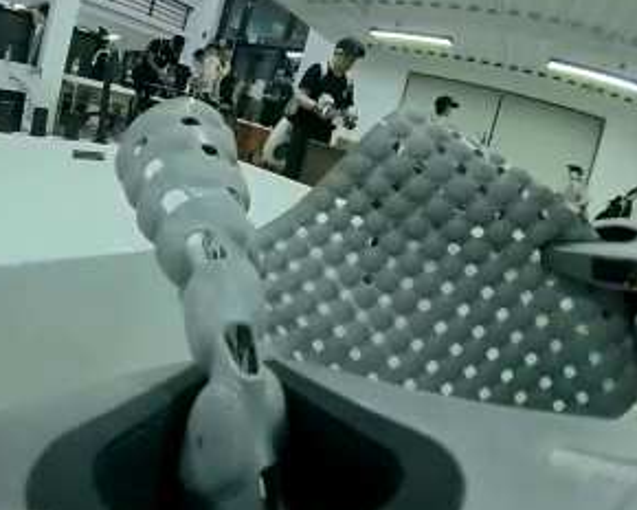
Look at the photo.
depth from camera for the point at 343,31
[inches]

137.9 in

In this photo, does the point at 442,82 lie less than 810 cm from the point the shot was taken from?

Yes

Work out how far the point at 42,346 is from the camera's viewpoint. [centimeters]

19.7 cm

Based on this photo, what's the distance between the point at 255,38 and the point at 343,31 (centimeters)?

110.6 cm

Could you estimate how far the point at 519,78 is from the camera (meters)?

3.184 m

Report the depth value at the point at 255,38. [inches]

139.7 in

